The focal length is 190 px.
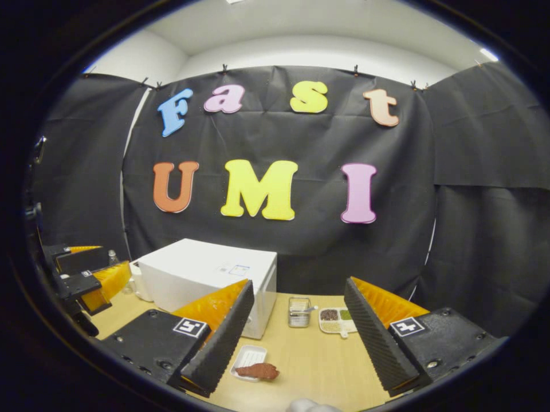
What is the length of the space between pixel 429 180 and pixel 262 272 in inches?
35.57

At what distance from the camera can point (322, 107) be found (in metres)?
0.767

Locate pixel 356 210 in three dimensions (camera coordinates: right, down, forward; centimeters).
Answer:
(36.3, 2.1, 76.5)

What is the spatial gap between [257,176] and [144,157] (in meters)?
0.796

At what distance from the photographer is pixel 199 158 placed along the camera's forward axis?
0.880 metres

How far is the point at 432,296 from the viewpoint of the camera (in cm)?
54.3

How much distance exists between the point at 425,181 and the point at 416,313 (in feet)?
3.020

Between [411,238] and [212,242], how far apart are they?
102.5 centimetres

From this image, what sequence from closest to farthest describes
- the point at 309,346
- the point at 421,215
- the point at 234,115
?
the point at 309,346 → the point at 421,215 → the point at 234,115

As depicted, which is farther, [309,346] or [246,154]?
[246,154]

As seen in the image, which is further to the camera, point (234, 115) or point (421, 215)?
point (234, 115)

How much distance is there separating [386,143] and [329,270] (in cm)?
75.4

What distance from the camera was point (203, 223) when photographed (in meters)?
0.917

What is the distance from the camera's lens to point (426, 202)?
2.208 ft

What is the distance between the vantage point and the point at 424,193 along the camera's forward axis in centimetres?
67.4

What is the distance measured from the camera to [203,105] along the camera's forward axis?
850 mm

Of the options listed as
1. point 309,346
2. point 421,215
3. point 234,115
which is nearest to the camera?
point 309,346

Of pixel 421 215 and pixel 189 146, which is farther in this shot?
pixel 189 146

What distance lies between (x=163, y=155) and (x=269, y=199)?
0.718m

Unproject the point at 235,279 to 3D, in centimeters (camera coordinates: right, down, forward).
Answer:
(-11.3, 22.8, 45.9)

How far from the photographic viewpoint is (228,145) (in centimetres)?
87.4

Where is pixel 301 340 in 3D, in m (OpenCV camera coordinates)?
(0.073, 0.506, 0.440)

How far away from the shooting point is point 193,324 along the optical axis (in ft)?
0.215
